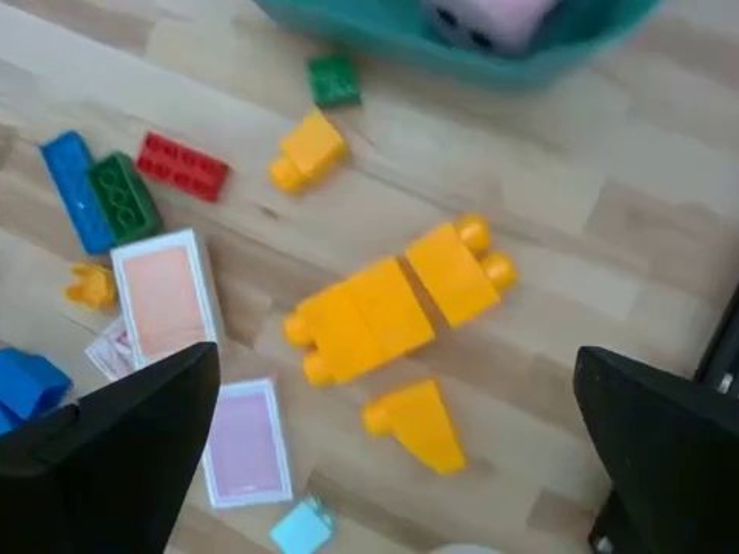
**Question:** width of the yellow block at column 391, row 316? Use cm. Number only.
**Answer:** 6.5

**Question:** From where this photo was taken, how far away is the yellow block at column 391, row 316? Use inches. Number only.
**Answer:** 13.5

